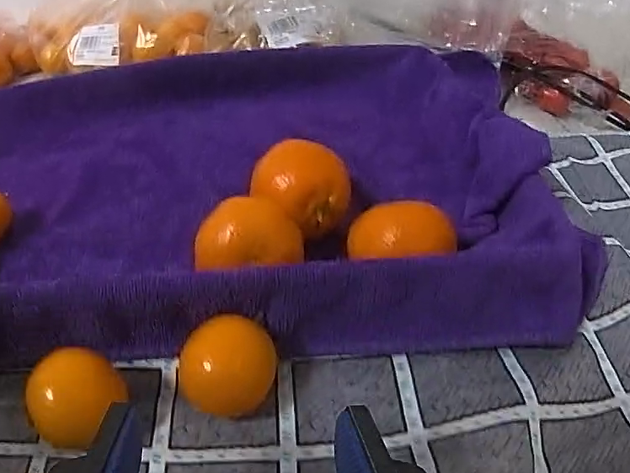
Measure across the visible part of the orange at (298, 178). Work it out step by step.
Physical size ≈ 4.0 cm
Opposite edges: (267, 152), (344, 215)
Size in the image = √((344 - 267)² + (215 - 152)²) = 99 px
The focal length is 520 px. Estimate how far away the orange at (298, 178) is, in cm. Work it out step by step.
Distance from the camera = focal length · physical size / size in the image = 520 · 4.0 / 99 = 21.0 cm
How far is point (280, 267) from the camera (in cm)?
16.8
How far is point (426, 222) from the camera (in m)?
0.177
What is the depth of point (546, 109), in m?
0.297
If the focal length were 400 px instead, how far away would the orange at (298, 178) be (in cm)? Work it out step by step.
Distance from the camera = focal length · physical size / size in the image = 400 · 4.0 / 99 = 16.2 cm
